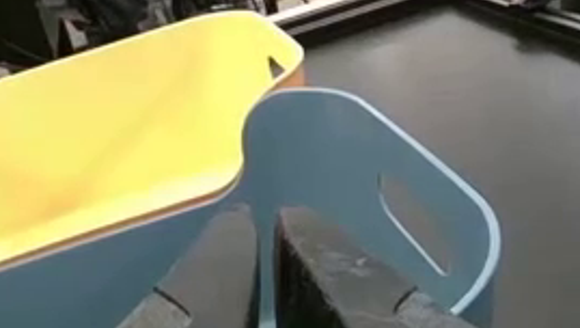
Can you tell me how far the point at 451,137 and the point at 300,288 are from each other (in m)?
0.472

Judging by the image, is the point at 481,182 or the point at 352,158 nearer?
the point at 352,158

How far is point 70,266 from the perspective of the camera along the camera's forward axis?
0.342m

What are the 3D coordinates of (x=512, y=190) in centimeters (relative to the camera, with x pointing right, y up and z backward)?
(13.8, -1.6, -46.5)

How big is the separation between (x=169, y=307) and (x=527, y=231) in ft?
1.265

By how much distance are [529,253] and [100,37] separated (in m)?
0.480

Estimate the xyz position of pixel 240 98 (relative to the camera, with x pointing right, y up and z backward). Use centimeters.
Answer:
(-3.8, 4.9, -51.7)

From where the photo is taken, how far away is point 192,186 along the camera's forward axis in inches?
21.40

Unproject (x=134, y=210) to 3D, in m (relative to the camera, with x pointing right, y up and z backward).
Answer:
(-0.120, -0.035, -0.530)

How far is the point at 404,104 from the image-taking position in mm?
606

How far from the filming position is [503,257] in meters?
0.410

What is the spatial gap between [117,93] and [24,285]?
0.695ft

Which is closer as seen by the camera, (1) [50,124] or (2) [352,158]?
(2) [352,158]

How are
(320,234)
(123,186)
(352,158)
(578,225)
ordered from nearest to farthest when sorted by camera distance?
1. (320,234)
2. (352,158)
3. (578,225)
4. (123,186)

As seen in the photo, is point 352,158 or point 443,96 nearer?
point 352,158

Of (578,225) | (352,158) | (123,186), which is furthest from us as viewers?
(123,186)

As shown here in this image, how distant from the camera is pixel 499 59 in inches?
25.43

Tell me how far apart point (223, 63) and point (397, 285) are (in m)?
0.447

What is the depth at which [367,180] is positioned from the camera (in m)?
0.301

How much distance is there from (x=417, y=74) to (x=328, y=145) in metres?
0.359

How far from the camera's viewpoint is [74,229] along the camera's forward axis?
520mm

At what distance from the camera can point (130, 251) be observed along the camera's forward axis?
34.8 centimetres

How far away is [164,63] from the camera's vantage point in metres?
0.518
